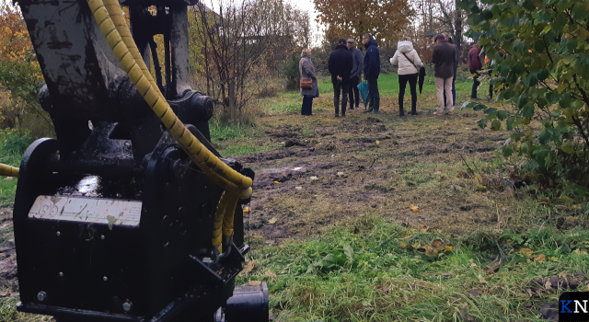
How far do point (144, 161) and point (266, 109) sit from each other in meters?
13.9

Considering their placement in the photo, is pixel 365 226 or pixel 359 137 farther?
pixel 359 137

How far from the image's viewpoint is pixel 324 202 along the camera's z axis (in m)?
4.84

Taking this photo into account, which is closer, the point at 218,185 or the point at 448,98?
the point at 218,185

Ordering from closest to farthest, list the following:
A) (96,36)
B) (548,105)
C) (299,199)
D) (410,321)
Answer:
(96,36) < (410,321) < (548,105) < (299,199)

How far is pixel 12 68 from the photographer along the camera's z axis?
27.6 feet

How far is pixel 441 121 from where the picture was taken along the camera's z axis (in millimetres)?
10969

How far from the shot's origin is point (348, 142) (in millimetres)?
8688

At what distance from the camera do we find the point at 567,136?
4.14 meters

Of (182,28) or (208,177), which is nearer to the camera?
(208,177)

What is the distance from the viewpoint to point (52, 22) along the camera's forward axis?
148cm

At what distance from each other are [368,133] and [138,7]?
7530mm

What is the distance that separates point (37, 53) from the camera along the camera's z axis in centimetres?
154

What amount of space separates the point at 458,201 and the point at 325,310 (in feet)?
8.38

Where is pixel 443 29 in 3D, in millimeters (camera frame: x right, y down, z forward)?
(13501, -11912, 41438)

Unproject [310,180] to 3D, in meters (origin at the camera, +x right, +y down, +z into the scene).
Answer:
(0.21, 0.26, 5.92)

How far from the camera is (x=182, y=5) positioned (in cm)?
250

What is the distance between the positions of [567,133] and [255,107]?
10228mm

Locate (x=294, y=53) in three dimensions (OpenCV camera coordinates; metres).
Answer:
(-0.03, -6.06, 25.77)

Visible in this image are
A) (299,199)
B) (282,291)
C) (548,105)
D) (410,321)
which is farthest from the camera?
(299,199)

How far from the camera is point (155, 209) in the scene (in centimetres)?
151

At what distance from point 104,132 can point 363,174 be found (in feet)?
15.1

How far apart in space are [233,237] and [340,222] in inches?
85.5
